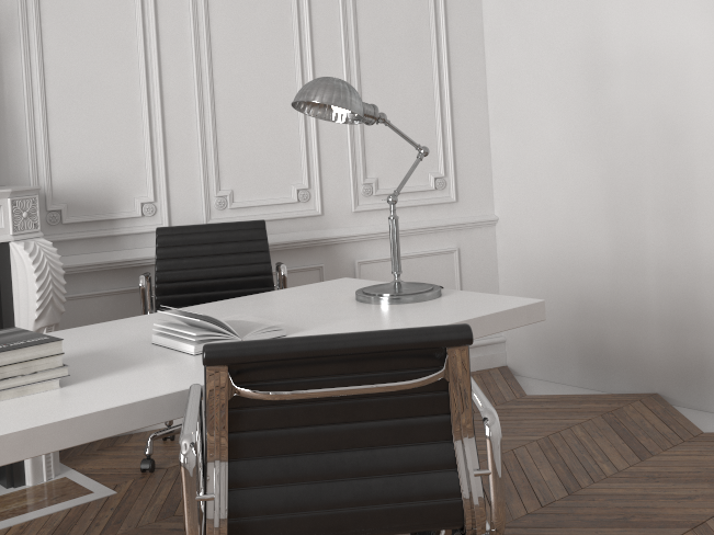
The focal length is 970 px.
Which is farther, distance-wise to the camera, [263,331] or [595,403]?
[595,403]

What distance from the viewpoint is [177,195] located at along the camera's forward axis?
4.40 meters

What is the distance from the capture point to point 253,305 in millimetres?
3086

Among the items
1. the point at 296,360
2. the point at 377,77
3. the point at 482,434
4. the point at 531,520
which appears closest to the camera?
the point at 296,360

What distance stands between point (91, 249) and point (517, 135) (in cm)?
219

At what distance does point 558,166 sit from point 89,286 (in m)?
2.31

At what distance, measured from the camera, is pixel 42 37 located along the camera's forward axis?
4.07 m

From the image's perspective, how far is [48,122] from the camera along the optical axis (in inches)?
162

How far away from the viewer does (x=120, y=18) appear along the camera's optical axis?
420cm

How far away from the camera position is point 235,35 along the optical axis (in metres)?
4.44

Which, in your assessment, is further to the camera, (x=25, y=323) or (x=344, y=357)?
(x=25, y=323)

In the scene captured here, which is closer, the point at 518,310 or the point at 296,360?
the point at 296,360

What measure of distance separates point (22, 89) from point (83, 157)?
390mm

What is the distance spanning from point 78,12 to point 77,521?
6.93 ft

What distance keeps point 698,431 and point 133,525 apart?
2.22 meters

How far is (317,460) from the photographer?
183cm

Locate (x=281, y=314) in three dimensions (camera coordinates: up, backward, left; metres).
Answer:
(-0.14, -2.91, 0.22)

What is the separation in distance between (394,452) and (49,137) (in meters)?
2.83

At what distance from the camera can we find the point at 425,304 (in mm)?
2929

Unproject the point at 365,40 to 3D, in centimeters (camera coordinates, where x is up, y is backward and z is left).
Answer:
(113, -473, -4)

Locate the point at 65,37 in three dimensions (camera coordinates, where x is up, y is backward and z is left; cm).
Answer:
(100, -411, 127)

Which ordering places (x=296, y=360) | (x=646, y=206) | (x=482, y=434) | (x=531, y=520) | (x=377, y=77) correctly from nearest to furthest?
(x=296, y=360) < (x=531, y=520) < (x=482, y=434) < (x=646, y=206) < (x=377, y=77)

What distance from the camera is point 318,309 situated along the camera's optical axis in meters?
2.94
